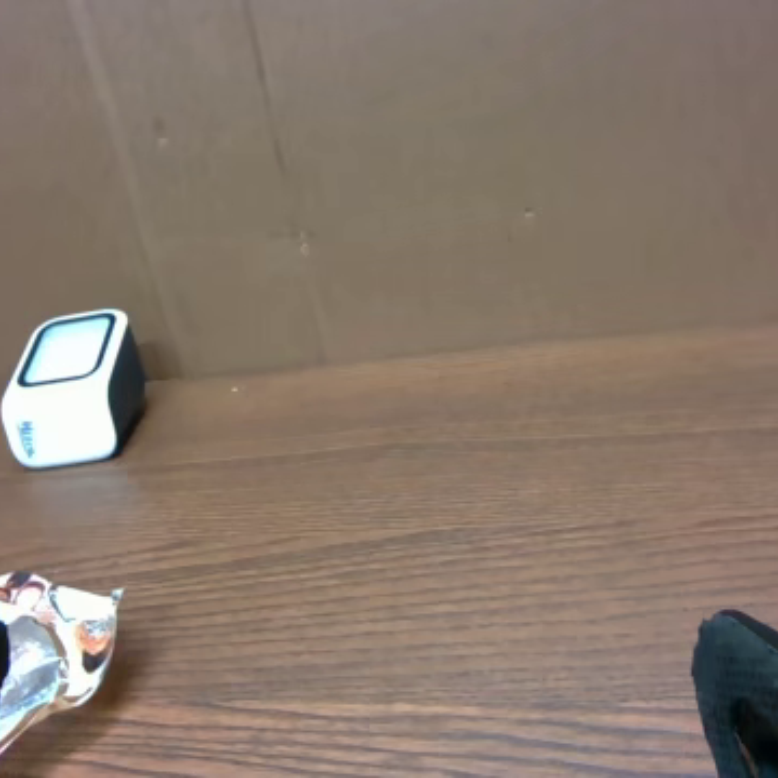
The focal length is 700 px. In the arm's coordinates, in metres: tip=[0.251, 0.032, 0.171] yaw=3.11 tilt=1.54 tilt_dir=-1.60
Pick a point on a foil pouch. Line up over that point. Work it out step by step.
Foil pouch: pixel (59, 616)
Going straight down, the gripper lands: below the image
Offset right in the image: about -0.184 m
Offset up in the image: about 0.193 m
Image right, in the arm's axes = (cos(yaw), sin(yaw)) = (cos(3.11), sin(3.11)) = (-1.000, 0.032)
Image up, in the arm's axes = (-sin(yaw), cos(yaw)) = (-0.032, -1.000)
Move = offset right * image right + offset up * image up = -0.184 * (-1.000, 0.032) + 0.193 * (-0.032, -1.000) = (0.178, -0.199) m
Target = tip + move = (0.251, 0.032) + (0.178, -0.199) = (0.429, -0.167) m
Length of the move = sqrt(0.178^2 + (-0.199)^2) = 0.267 m
Lined up before moving (within 0.02 m)? 0.267 >= 0.02, so no
